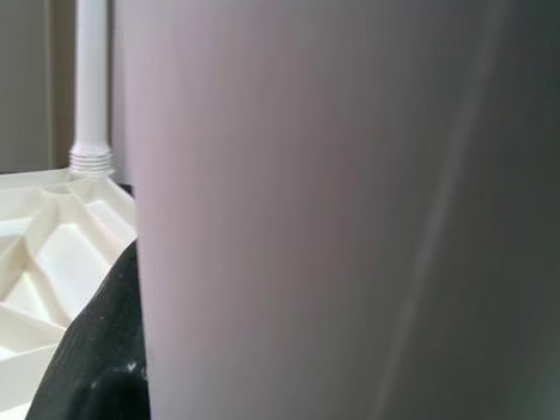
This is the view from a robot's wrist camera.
Measure point [511, 121] to point [413, 62], straight line. Measure in centimeters.
approx 1.2 centimeters
How far is point [174, 37] from where the picture was taken? Measure in centimeters.
5.2 centimeters from the camera.
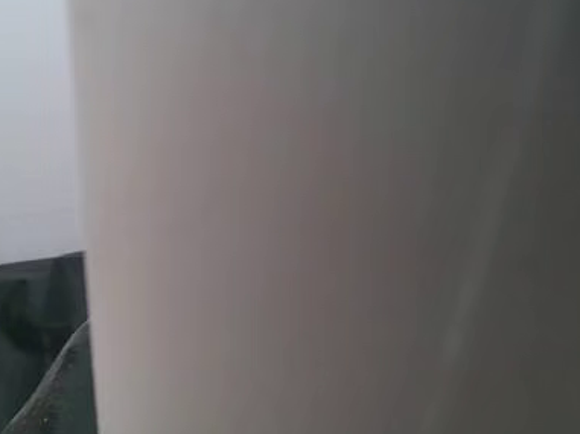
Measure point [492, 90] to point [180, 398], straight line. Measure in centimeters.
approx 4.0 centimeters
How far is point [32, 413] from where the picture was taken? Measure in centimeters.
6.6 centimeters from the camera.
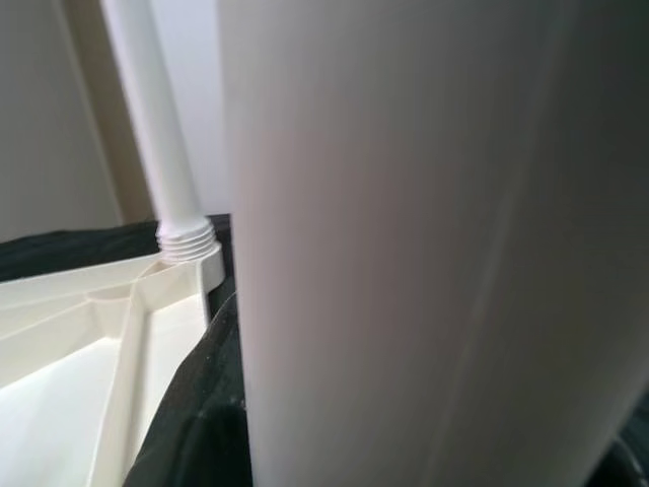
Measure point [144, 266] to point [488, 219], straight line. Measure in centimeters.
approx 36.8 centimeters
How far is point [226, 283] from where the picture was taken? Measure in centimeters.
39.9 centimeters from the camera.
